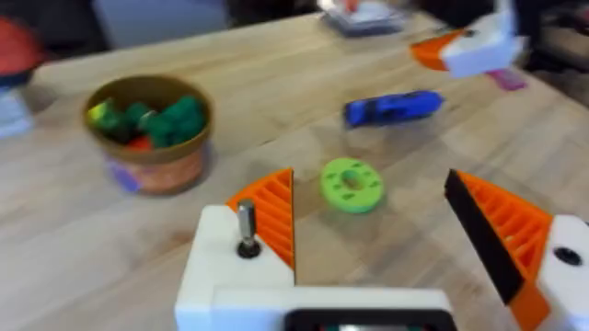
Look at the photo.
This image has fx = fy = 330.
In this picture, how far from the camera is pixel 296,45? (in inches) Don't use digits.
Twenty-nine inches.
What's the range from the camera to pixel 253,27? (in inches) Don't use digits.
Thirty inches.
Could you estimate how far pixel 376,51 is from the camera? (in inches) Don't use digits.
Thirty-one inches.
I need to know which is nearer the camera, pixel 191,219 or pixel 568,38.
Pixel 191,219.
At what distance from the camera does pixel 33,263 appear? (in inches) Don't use digits.
Fourteen inches.
Could you estimate how far pixel 45,43 is from the camera? (in inches) Don't use digits.
Forty-nine inches.
What's the 3D distance pixel 568,38 to pixel 45,43? (in inches) Don't use digits.
Seventy-nine inches.
